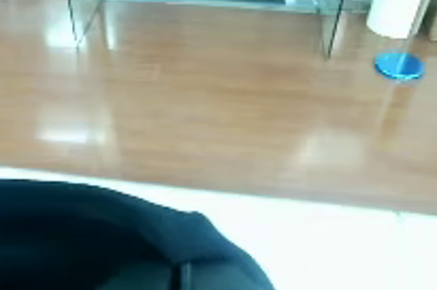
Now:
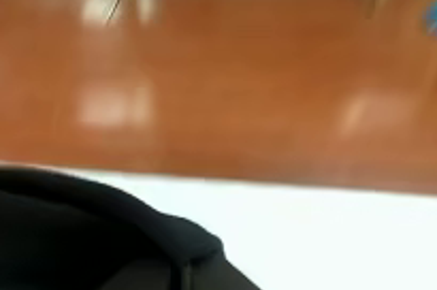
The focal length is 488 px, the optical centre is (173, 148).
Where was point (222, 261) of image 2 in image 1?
on the gripper
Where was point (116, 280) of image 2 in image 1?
on the gripper
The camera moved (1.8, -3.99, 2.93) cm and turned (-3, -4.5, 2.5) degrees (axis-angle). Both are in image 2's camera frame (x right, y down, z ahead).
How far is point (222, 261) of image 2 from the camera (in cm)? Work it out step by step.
In image 1: it moves with the camera, so can't triangulate
Depth ≈ 16.1 cm
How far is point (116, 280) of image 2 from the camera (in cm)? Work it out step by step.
In image 1: it moves with the camera, so can't triangulate
Depth ≈ 14.3 cm
